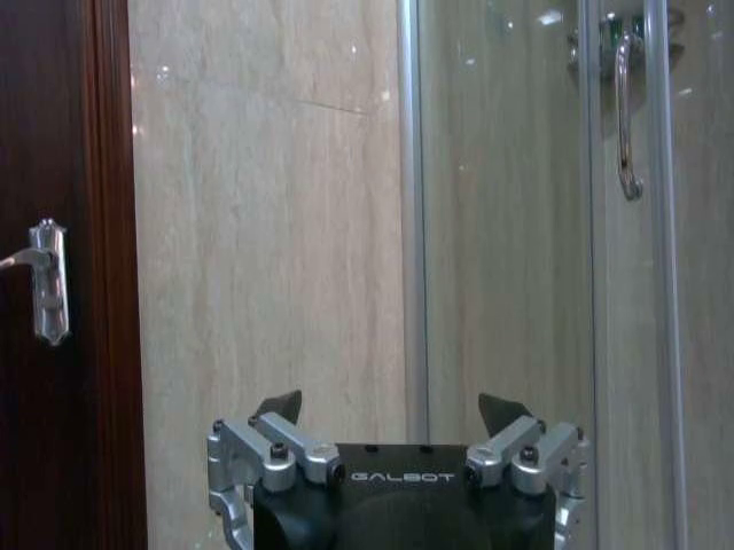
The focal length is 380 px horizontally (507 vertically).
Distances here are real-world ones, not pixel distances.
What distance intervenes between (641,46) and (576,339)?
11.77 inches

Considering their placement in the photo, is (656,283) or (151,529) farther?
(151,529)

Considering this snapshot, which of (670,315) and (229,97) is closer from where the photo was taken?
(670,315)

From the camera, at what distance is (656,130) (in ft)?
1.537

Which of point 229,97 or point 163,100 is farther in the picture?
point 229,97

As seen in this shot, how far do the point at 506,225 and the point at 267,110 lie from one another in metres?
0.446

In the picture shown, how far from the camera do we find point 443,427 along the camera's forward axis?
75.4 cm

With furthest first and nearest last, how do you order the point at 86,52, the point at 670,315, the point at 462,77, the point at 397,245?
the point at 397,245 > the point at 462,77 > the point at 86,52 > the point at 670,315

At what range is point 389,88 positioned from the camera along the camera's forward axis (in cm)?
80.4

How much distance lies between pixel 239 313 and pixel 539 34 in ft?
1.937

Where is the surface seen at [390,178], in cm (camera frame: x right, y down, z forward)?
(3.8, -16.0, 80.1)

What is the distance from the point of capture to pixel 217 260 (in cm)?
62.0

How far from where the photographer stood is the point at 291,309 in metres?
0.683

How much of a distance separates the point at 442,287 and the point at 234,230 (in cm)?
40.4

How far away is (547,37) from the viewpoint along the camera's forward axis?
56.2 centimetres

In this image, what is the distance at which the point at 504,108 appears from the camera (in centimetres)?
63.1

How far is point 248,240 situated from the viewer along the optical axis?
0.646 m

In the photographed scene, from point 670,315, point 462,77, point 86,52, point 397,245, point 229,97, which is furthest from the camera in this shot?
point 397,245

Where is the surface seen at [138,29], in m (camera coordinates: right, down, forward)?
(-0.361, -0.286, 0.569)

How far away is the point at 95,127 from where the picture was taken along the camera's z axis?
1.739 ft

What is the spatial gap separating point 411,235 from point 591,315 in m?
0.375

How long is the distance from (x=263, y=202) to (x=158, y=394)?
28.8 cm

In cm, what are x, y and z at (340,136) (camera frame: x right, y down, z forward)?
(-6.5, -21.0, 74.2)
